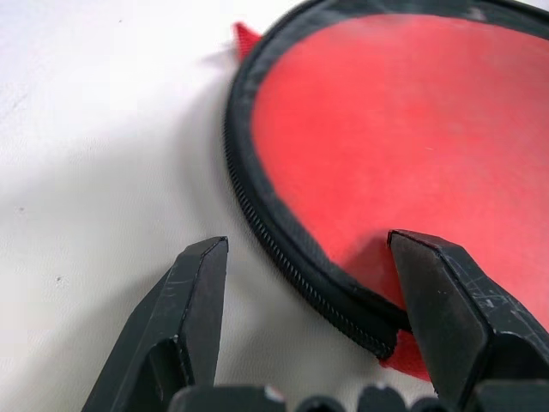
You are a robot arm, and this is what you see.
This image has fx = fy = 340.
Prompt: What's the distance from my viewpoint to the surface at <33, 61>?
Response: 15.3 centimetres

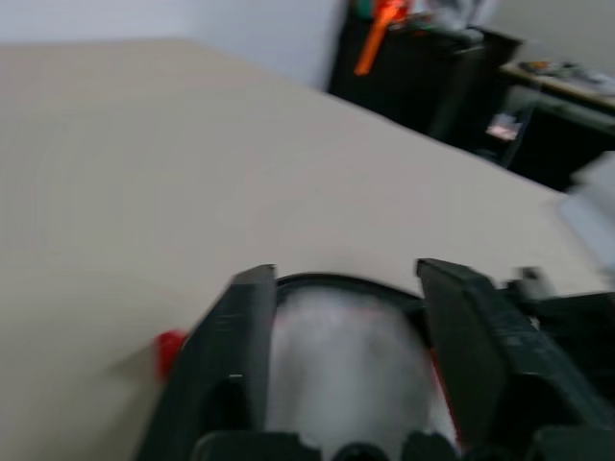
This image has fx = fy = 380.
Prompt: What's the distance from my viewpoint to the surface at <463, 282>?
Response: 8.2 centimetres

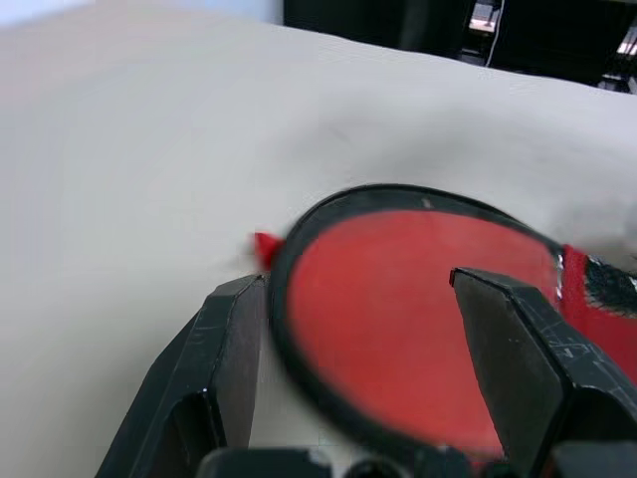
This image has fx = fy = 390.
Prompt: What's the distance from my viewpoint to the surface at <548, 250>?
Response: 23.0 centimetres

